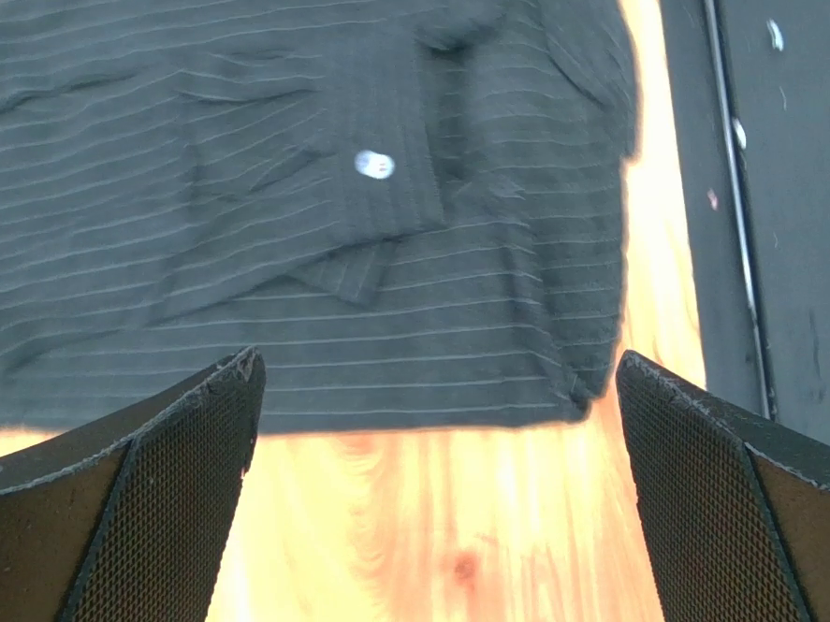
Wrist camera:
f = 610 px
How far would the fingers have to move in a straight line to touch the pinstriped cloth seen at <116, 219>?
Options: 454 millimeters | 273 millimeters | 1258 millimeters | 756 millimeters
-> 273 millimeters
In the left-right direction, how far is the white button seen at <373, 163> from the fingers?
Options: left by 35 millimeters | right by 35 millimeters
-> left by 35 millimeters
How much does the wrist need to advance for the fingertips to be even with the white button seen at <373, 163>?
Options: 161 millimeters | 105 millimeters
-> 161 millimeters
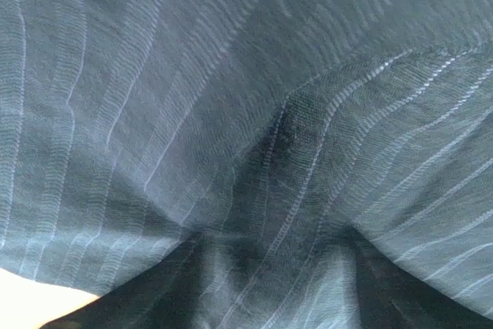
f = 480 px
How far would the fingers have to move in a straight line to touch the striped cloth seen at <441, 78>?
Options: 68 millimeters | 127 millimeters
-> 68 millimeters
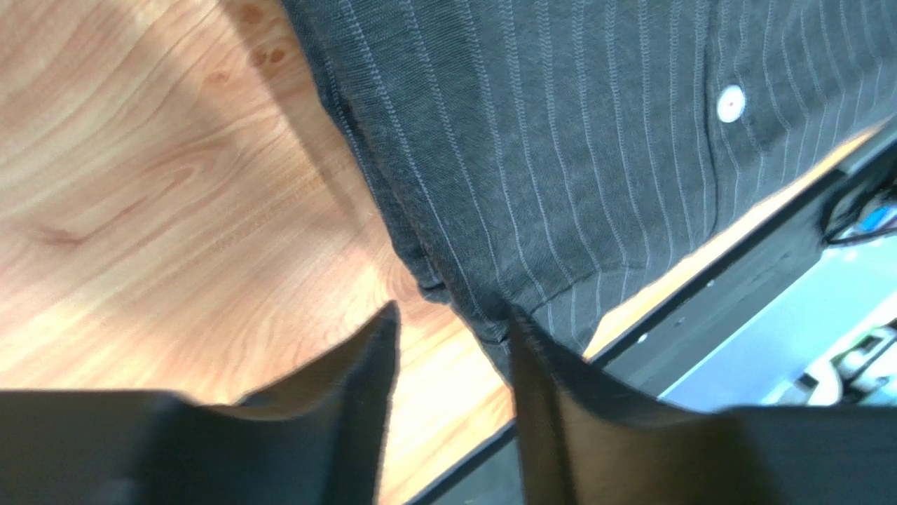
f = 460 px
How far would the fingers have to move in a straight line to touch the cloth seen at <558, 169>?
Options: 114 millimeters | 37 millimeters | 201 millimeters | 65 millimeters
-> 65 millimeters
